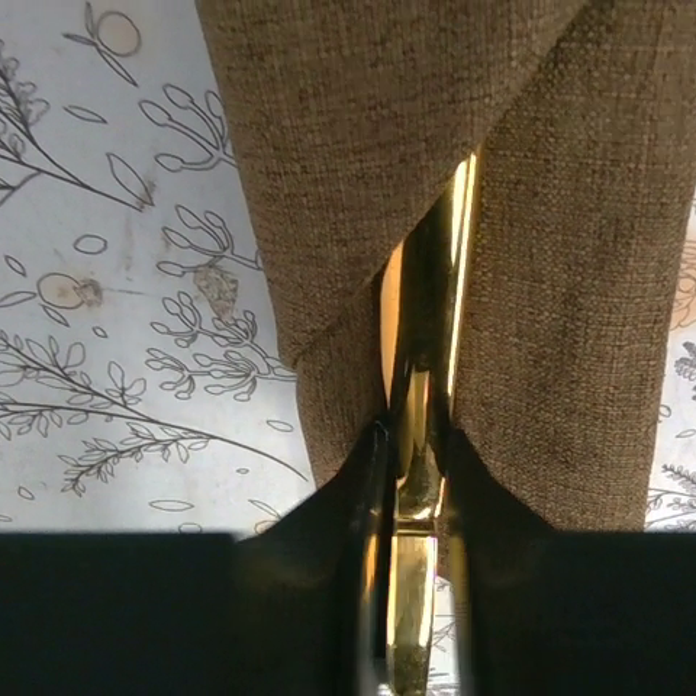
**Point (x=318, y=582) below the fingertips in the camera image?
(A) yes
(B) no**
A

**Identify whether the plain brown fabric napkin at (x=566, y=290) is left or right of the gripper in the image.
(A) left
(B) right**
B

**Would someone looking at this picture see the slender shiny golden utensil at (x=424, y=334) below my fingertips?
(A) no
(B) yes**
A

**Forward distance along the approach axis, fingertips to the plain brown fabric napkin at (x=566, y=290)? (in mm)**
6 mm

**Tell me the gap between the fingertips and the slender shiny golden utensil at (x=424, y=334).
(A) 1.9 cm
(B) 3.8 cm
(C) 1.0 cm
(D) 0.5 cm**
B

